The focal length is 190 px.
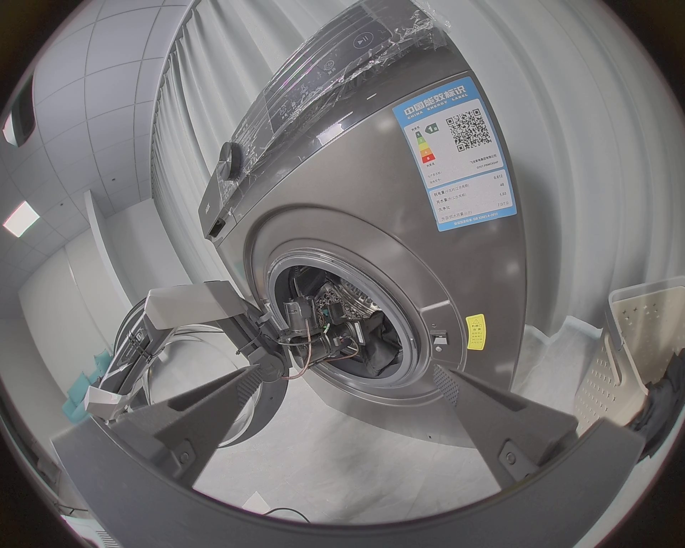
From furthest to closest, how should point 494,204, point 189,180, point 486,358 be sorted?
1. point 189,180
2. point 486,358
3. point 494,204

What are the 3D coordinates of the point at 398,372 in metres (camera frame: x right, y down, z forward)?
(0.096, 0.172, 0.292)

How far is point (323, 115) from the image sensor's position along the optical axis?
13.8 cm

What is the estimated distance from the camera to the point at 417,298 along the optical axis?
0.203m

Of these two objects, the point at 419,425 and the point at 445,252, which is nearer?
the point at 445,252

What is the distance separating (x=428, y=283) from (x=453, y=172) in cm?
10.9

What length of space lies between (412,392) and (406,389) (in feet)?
0.050

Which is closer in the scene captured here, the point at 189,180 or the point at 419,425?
the point at 419,425

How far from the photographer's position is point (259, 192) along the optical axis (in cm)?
23.5

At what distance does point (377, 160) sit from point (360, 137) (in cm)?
2.6

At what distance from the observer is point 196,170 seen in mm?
1043

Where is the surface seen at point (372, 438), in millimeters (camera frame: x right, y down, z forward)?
(96, 543, 482)

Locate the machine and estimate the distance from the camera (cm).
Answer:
(370,213), 17.6 cm

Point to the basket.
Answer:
(635, 335)

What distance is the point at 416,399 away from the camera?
0.305 metres

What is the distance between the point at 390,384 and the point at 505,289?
0.282 m

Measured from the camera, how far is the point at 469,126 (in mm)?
95

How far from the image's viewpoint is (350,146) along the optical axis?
0.482ft

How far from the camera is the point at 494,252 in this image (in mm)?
130
